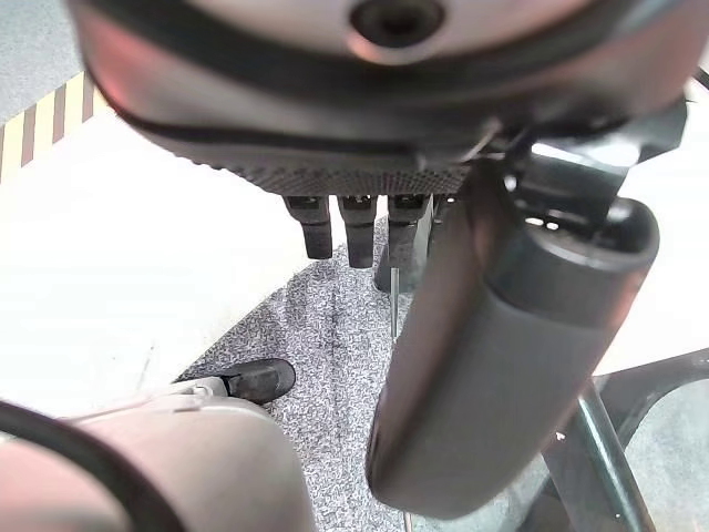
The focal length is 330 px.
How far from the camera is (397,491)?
92mm

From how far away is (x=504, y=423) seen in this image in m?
0.074

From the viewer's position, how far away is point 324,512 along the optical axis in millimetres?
542

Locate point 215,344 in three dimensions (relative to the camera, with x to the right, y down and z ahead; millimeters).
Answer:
(-258, 106, 555)

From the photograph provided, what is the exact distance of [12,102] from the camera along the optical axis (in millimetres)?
559

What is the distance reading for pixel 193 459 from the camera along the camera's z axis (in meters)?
0.150

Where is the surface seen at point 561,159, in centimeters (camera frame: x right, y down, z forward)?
(3.1, -2.0, 5.4)

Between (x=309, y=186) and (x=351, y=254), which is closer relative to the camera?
(x=309, y=186)

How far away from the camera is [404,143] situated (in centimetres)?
6.0

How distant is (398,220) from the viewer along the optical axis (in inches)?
5.72

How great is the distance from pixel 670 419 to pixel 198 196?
1.097 metres

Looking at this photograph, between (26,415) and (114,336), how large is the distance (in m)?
0.466

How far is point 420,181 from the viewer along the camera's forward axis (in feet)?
0.247

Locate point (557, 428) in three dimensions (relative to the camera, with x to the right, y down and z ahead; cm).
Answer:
(4.2, 3.3, 7.5)

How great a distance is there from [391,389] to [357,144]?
0.064 m

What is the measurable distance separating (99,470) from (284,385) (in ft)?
1.436

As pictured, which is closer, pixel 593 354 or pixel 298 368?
pixel 593 354

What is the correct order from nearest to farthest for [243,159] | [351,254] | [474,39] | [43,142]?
[474,39], [243,159], [351,254], [43,142]

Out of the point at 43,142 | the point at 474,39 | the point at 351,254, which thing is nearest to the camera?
the point at 474,39

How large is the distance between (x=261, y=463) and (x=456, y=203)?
174 millimetres

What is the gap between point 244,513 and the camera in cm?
14.7

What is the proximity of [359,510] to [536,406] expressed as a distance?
605 millimetres

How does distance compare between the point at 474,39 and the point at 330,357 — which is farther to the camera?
the point at 330,357
